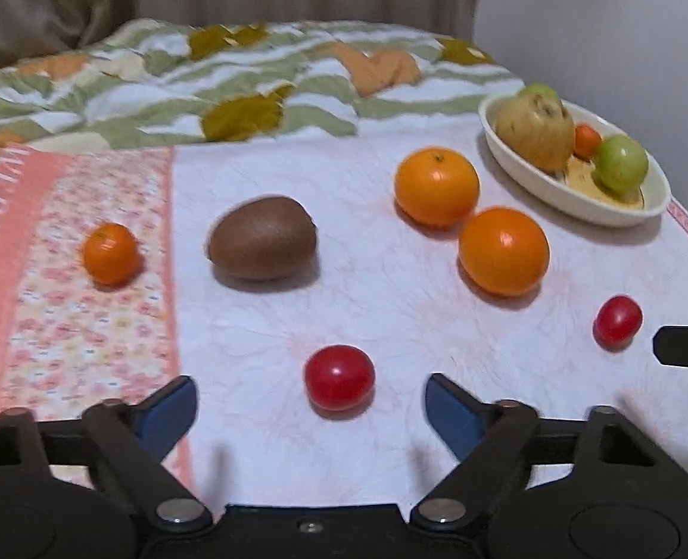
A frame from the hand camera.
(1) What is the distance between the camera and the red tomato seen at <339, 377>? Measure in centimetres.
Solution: Approximately 19.4 cm.
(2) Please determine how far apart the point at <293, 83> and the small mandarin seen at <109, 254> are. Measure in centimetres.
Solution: Estimated: 70.3 cm.
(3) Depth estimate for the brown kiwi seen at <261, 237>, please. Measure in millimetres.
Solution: 239 mm.
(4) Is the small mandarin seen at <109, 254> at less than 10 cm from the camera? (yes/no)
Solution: No
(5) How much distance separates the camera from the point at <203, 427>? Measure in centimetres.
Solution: Somewhere near 19.5 cm.
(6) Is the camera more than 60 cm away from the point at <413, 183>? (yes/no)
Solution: No
